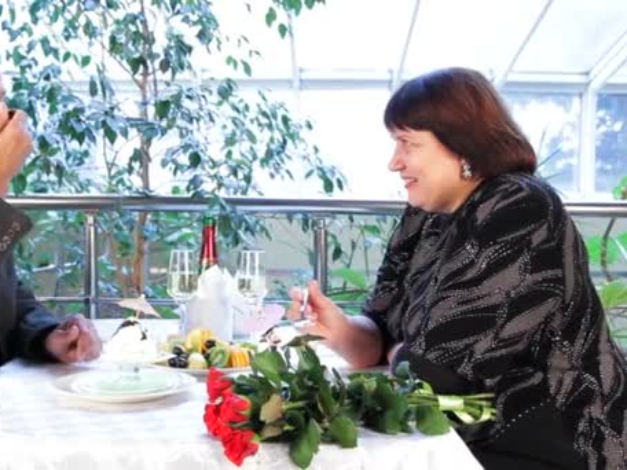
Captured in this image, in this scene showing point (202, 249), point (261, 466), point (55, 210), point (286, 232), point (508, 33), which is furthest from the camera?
point (508, 33)

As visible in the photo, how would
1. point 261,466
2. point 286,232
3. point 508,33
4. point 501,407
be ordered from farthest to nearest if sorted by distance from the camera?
point 508,33 > point 286,232 > point 501,407 > point 261,466

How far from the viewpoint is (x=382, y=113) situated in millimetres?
1868

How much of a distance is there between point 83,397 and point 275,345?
16.5 inches

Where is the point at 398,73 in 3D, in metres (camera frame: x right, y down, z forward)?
(0.71, -1.35, 7.35)

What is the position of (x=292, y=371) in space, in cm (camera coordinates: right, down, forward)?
(-3, 18, 115)

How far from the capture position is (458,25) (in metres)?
6.89

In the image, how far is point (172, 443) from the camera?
1.09 m

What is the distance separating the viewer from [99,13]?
128 inches

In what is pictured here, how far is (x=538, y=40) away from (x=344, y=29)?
158 centimetres

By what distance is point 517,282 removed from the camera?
1.52 m

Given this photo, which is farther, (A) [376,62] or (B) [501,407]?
(A) [376,62]

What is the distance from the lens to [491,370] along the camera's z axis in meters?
1.50

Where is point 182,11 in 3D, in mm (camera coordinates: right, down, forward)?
(-477, -812, 3176)

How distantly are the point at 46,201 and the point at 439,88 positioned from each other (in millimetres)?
1502

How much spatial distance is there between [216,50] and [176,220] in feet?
2.22

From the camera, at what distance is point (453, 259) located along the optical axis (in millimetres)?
1584

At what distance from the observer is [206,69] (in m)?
3.91

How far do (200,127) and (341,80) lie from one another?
4437 millimetres

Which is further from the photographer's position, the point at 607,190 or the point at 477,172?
the point at 607,190

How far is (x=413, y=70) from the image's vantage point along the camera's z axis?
732 cm

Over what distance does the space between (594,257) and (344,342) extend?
2183mm

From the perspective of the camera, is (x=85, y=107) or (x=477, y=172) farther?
(x=85, y=107)
